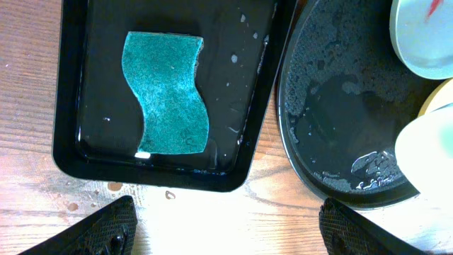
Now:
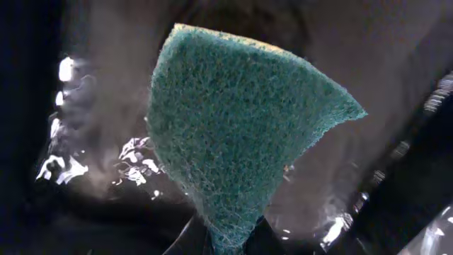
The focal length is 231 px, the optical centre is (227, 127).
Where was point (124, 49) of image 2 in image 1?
[109, 65]
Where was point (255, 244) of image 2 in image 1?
on the gripper
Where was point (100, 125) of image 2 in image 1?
[100, 103]
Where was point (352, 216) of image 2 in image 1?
[243, 136]
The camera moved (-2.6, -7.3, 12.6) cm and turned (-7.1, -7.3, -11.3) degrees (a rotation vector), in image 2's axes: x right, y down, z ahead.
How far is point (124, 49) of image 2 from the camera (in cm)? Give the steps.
Same point in image 1: (109, 65)
Lens distortion: small
With the camera's turn undone = (109, 65) rotated by (7.1, 7.3, 11.3) degrees = (156, 18)
Parallax in x = 156 - 124 = 32 px
Pixels from centre = 156 - 227 = -71 px
Depth = (focal length * move right - pixels from centre * move ahead) / parallax = (231 * (-2.6) - (-71) * 12.6) / 32 = (-600.6 - (-894.6)) / 32 = 294 / 32 = 9.2 cm
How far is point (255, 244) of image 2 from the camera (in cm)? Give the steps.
Same point in image 1: it moves with the camera, so can't triangulate
Depth by eye: about 5.9 cm
